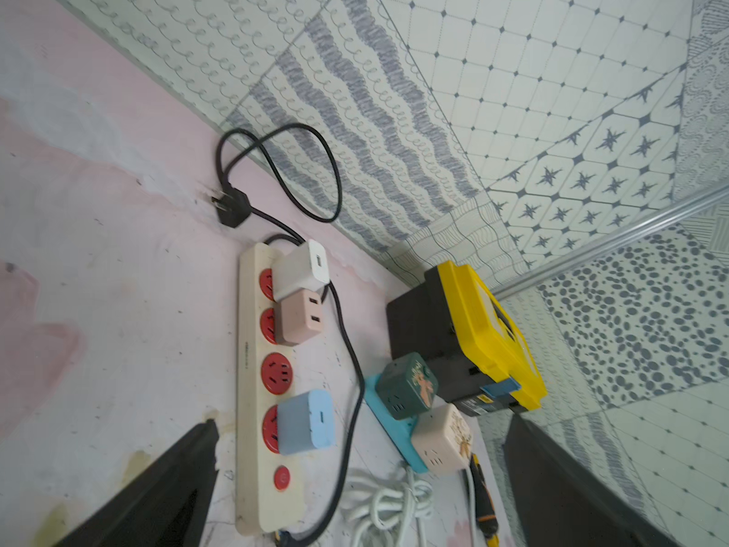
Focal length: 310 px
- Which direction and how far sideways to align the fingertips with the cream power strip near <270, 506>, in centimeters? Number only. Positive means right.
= -7.2
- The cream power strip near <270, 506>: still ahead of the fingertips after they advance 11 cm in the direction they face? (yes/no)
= No.
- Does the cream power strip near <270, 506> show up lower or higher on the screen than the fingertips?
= Lower.
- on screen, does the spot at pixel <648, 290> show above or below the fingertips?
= Above.
